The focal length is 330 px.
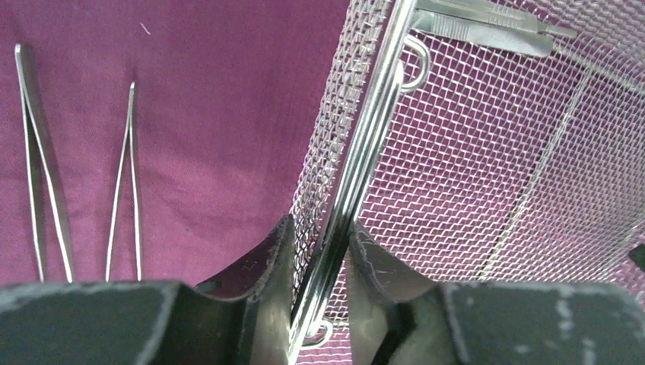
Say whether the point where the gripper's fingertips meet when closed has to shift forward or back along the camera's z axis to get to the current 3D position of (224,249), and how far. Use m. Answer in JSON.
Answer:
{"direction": "forward", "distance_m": 0.029}

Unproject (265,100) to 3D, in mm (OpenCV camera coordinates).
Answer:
(-28, -40, 156)

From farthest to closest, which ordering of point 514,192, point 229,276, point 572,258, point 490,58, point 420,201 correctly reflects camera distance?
point 572,258
point 514,192
point 420,201
point 490,58
point 229,276

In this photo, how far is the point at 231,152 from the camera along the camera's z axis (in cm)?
16.1

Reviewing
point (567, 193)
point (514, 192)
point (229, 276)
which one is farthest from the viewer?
point (567, 193)

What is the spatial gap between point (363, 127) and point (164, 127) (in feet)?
0.314

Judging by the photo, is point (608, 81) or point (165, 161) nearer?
point (165, 161)

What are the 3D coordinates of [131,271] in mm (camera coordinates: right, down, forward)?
(-99, 45, 168)

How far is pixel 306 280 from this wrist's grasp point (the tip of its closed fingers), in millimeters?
34

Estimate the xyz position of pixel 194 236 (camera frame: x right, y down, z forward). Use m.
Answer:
(-0.068, 0.028, 0.171)

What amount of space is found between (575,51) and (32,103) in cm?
28.6

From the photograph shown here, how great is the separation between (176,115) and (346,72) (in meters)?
0.080

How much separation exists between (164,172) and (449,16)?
16.1 cm

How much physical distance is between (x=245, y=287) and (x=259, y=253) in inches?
1.05

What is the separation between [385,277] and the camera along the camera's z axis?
79 mm

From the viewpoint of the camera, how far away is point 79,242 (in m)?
0.154

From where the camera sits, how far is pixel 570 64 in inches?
7.98

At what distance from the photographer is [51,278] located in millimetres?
157

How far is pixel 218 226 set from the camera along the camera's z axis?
174 millimetres

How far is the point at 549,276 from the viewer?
0.283 metres

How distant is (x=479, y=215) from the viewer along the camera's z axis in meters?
0.229

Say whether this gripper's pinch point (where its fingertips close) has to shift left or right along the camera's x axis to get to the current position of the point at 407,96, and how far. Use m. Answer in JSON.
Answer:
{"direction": "right", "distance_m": 0.046}

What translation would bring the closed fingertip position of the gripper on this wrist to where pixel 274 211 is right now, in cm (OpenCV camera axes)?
(-2.6, -0.3, 3.1)

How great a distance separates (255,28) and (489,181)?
6.86 inches

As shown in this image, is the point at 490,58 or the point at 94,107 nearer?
the point at 94,107

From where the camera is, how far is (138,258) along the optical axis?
0.547 ft

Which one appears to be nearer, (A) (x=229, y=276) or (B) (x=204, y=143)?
(A) (x=229, y=276)
